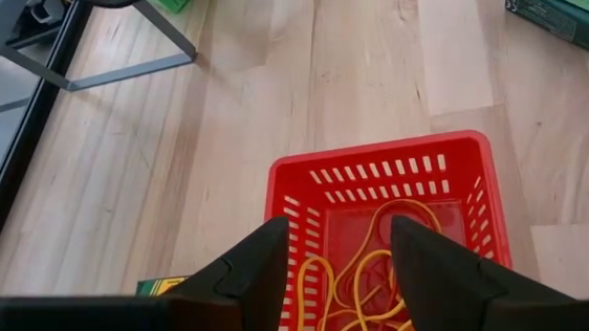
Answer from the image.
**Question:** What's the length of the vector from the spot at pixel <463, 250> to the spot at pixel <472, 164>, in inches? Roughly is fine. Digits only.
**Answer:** 4

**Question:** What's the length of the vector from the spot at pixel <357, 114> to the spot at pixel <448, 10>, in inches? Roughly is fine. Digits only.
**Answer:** 4

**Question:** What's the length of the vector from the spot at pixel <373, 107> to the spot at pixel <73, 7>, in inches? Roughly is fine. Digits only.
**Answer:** 21

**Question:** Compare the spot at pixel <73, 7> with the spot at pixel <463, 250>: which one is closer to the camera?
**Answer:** spot at pixel <463, 250>

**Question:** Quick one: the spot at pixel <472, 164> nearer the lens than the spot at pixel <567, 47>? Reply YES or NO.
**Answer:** YES

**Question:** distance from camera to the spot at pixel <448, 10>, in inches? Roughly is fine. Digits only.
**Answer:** 10

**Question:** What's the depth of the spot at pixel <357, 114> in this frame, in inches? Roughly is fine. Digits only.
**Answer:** 10

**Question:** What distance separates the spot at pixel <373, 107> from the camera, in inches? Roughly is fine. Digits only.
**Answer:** 10

